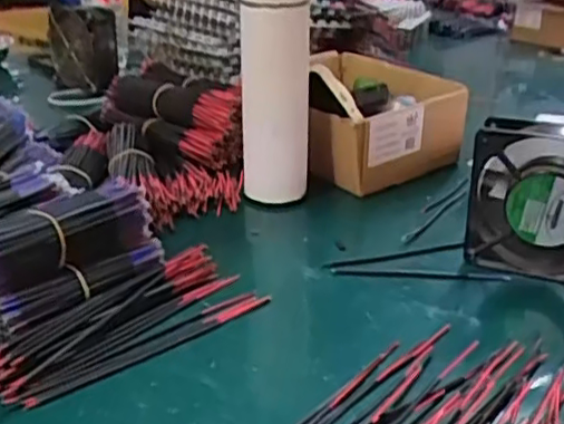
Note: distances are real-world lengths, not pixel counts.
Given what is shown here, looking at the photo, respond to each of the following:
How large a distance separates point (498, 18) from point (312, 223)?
1198 millimetres

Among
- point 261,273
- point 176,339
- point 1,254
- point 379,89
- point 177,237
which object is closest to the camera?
point 1,254

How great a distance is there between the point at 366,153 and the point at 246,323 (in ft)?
0.85

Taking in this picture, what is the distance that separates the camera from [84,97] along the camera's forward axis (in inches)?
39.83

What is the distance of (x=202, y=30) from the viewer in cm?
103.1

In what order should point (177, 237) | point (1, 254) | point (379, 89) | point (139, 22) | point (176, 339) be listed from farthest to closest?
point (139, 22), point (379, 89), point (177, 237), point (176, 339), point (1, 254)

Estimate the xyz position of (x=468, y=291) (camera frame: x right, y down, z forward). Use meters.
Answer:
(0.149, 0.063, 0.572)

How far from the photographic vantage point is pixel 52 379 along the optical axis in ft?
1.49

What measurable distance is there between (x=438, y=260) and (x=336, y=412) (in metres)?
0.22

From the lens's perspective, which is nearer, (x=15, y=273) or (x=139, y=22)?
(x=15, y=273)

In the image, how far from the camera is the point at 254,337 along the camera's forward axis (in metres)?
0.50

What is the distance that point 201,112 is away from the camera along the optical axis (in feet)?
2.46

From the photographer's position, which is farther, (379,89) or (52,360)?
(379,89)

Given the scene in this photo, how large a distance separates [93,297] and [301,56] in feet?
0.91

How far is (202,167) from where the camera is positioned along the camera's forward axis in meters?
0.72

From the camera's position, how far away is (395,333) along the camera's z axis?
51.3cm

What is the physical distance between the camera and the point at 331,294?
562 millimetres

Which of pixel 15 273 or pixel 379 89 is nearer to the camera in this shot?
pixel 15 273

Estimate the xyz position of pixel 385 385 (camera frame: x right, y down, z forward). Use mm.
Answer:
(63, 105, 439)

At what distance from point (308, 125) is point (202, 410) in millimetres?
332

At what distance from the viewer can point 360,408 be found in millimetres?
426

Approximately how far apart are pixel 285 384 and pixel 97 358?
0.13m

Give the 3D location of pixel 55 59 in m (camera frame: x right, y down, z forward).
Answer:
(-0.337, -0.226, 1.063)
